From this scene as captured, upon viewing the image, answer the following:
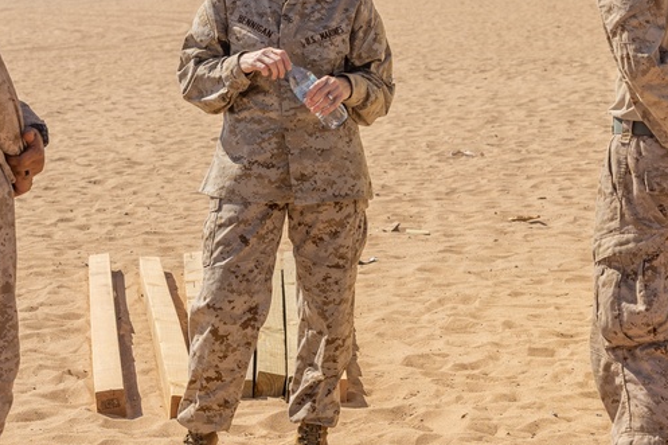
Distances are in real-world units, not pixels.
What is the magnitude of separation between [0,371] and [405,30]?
21.5 meters

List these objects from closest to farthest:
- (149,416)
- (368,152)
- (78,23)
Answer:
1. (149,416)
2. (368,152)
3. (78,23)

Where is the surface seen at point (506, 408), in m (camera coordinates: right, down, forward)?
(0.70, 0.75, 5.94)

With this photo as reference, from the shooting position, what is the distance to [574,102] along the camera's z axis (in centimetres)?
1471

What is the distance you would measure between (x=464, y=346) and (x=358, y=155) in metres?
2.12

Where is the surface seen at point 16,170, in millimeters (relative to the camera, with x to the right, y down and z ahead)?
(-881, -147, 4129)

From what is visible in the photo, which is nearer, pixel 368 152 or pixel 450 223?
pixel 450 223

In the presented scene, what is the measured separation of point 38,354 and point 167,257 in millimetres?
1998

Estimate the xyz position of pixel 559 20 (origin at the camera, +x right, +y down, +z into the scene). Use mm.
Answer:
(3951, -3529, 25440)

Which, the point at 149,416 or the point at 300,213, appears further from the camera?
the point at 149,416

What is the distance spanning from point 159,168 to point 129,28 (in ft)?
52.7

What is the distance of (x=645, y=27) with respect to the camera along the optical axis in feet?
12.6

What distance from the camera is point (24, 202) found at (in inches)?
414

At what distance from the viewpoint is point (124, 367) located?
6728 mm

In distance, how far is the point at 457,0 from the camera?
3326cm

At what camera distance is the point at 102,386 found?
601 centimetres

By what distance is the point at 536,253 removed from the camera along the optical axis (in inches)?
338

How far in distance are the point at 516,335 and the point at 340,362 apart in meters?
2.06

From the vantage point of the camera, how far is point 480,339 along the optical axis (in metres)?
6.93

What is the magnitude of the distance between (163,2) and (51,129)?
23.1m

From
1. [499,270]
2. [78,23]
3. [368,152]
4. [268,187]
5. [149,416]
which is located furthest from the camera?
[78,23]

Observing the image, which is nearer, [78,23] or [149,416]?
[149,416]

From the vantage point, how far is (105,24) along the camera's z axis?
28.5 meters
